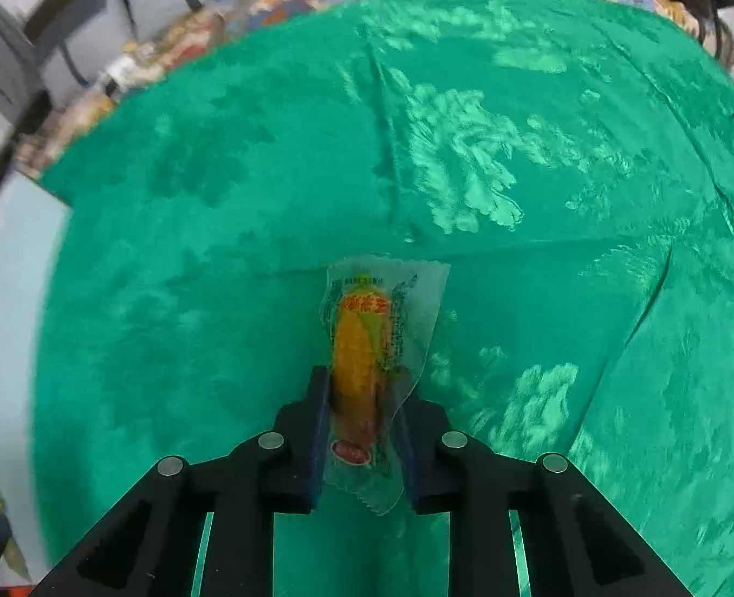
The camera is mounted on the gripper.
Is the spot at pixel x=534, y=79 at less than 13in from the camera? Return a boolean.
True
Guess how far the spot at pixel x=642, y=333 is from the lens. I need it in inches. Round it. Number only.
5
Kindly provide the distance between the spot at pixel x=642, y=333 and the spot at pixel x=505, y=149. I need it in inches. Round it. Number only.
5
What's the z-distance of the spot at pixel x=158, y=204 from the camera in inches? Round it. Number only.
10
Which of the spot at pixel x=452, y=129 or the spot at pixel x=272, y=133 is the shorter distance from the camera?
spot at pixel x=452, y=129
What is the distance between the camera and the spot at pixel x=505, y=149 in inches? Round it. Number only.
7
